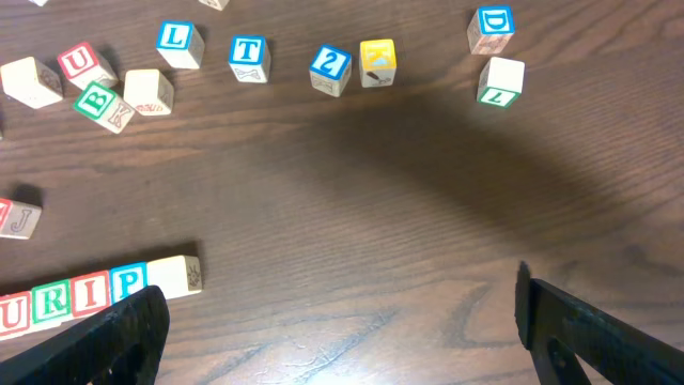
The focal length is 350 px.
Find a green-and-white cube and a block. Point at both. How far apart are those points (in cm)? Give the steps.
Green-and-white cube: pixel (100, 105), depth ≈ 30.4 cm
Block: pixel (32, 85), depth ≈ 31.1 cm
Offset in the image plane ≈ 7.0 cm
Depth offset = 31.1 − 30.4 = 0.7 cm
Total distance = √(offset in the image plane² + depth offset²) = √(7.0² + 0.7²) = 7.0 cm
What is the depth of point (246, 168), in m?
0.319
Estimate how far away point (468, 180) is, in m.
0.312
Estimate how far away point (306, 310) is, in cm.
28.8
